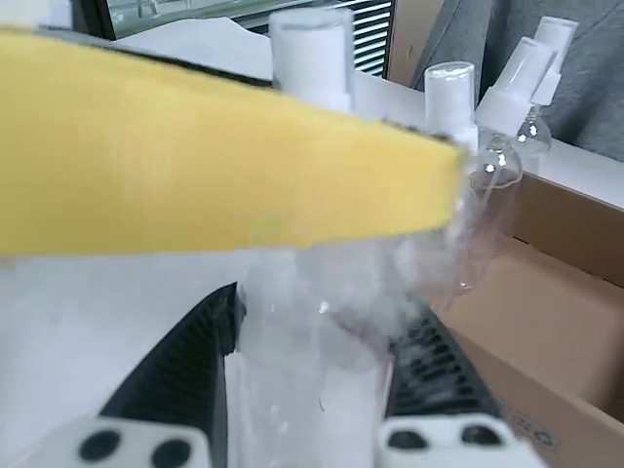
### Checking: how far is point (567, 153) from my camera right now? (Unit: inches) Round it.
The distance between the camera and point (567, 153) comes out to 16 inches.

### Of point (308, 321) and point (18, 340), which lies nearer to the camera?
Checking point (308, 321) against point (18, 340), the one with less depth is point (308, 321).

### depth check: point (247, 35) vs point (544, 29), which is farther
Between point (247, 35) and point (544, 29), the more distant from the lens is point (247, 35).

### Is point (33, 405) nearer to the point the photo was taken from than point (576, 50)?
Yep.

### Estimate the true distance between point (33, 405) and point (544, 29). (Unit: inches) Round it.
From point (33, 405) to point (544, 29) it is 12 inches.

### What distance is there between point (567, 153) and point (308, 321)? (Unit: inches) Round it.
The distance separating point (567, 153) and point (308, 321) is roughly 15 inches.

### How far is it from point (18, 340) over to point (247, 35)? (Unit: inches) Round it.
The straight-line distance between point (18, 340) and point (247, 35) is 21 inches.

